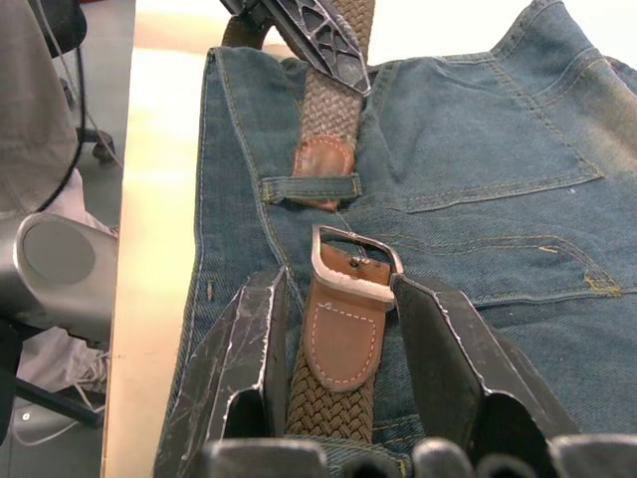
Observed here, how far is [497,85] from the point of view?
30.0 cm

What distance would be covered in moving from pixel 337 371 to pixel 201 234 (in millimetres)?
92

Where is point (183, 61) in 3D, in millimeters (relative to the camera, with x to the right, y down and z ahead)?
(-95, -125, 272)

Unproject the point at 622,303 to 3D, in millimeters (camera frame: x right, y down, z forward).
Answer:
(147, 32, 184)

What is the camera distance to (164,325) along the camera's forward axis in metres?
0.15

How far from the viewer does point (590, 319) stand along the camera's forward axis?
6.99 inches

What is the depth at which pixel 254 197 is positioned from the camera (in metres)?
0.20

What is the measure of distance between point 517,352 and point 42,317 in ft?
1.06

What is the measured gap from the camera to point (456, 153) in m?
0.24

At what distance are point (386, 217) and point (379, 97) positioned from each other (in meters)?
0.11

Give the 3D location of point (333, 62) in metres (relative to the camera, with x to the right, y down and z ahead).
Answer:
(0.009, -0.093, 0.205)

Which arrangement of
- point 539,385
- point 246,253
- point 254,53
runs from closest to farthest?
point 539,385
point 246,253
point 254,53

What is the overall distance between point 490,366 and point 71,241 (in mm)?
336

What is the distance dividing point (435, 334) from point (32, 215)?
1.078ft

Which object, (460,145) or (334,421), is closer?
(334,421)

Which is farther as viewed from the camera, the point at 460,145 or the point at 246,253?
the point at 460,145

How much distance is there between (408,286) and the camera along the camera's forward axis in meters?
0.09

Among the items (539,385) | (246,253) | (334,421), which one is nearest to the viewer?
(539,385)

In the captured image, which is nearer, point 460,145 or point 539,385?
point 539,385

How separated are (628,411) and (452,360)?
0.473 ft

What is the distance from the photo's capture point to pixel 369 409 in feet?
0.42

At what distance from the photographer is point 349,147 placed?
0.21 meters

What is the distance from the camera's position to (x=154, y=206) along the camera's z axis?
19.0cm
